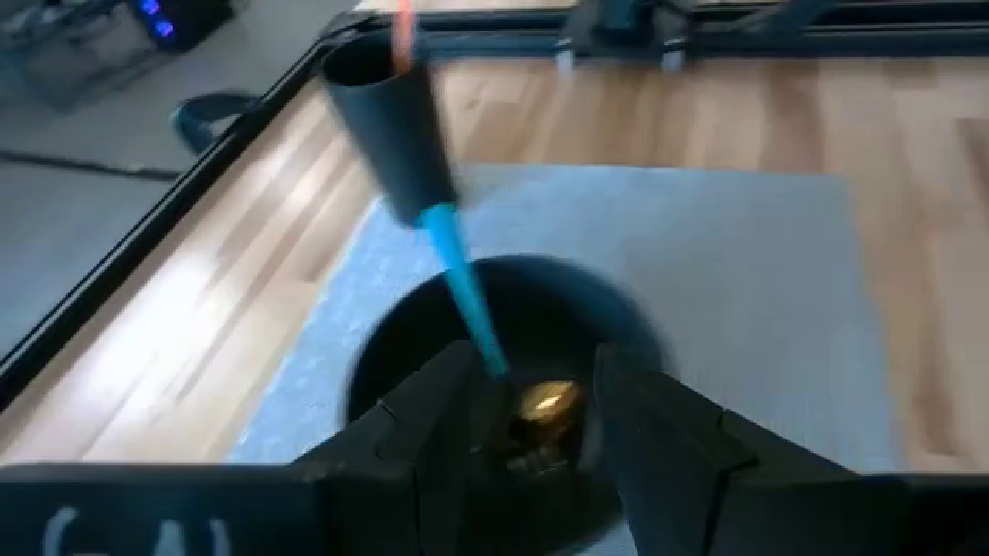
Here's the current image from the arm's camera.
Input: Where does the dark cup at pixel 382,99 sit, left or right, with respect to the gripper? Answer in a sentence.
Output: Relative to my fingers, the dark cup at pixel 382,99 is on my left.
Input: How far does the camera sit from the dark cup at pixel 382,99? Roughly is fine. Answer in a sentence.
Output: The z-distance from the camera to the dark cup at pixel 382,99 is 31 centimeters.
